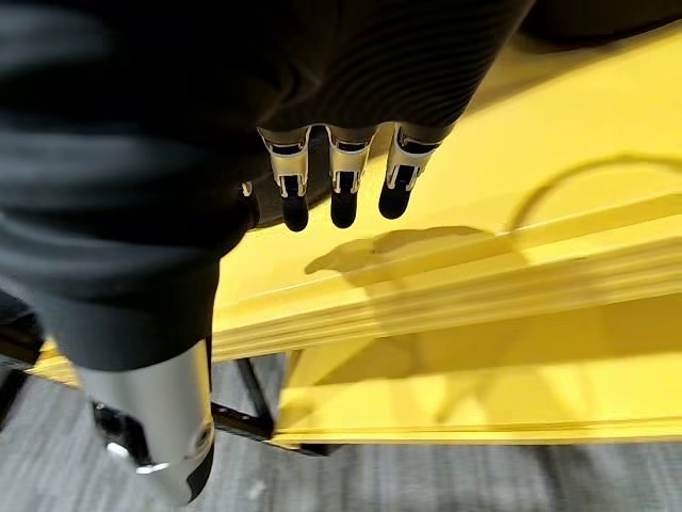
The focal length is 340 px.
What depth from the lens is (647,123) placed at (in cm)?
16.1

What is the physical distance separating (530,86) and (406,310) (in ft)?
0.544

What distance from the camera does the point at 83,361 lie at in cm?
6.4

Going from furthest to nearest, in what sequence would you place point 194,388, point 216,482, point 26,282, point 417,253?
point 216,482, point 417,253, point 194,388, point 26,282

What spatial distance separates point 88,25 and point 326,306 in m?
0.172

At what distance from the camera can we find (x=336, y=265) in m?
0.214

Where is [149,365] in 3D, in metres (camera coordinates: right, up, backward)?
(-0.035, -0.019, -0.068)

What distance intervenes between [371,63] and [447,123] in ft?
0.110

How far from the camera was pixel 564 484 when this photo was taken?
20.38 inches

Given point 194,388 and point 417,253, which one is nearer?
point 194,388

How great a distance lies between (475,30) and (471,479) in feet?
2.276

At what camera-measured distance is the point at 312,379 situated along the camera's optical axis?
62.0cm

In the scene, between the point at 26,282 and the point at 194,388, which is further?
the point at 194,388

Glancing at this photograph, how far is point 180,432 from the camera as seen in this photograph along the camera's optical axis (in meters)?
0.081

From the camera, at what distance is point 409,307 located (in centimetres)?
17.9

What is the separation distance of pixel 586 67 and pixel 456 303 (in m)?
0.165

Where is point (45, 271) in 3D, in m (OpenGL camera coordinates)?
(-0.042, 0.000, -0.051)

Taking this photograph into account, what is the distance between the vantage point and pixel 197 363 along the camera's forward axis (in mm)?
76

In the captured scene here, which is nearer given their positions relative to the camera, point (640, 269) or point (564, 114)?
point (640, 269)

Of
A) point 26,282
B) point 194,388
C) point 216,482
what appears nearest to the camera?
point 26,282

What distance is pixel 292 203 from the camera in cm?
16.6

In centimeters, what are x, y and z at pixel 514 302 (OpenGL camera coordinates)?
(9.0, -1.4, -16.1)

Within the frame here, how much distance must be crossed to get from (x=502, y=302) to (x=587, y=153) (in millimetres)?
89
